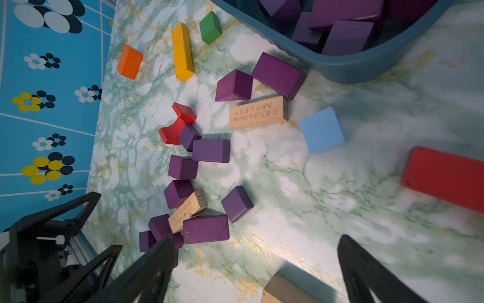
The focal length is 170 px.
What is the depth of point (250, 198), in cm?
20.7
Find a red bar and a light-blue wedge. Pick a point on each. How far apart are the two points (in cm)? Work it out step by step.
Red bar: pixel (445, 178), depth ≈ 11.4 cm
Light-blue wedge: pixel (322, 129), depth ≈ 14.3 cm
Difference across the image ≈ 7.9 cm
Depth difference = 14.3 - 11.4 = 2.9 cm
Total distance = sqrt(difference across the image^2 + depth difference^2) = sqrt(7.9^2 + 2.9^2) = 8.4 cm
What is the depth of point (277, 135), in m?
0.20
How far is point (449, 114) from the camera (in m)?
0.13
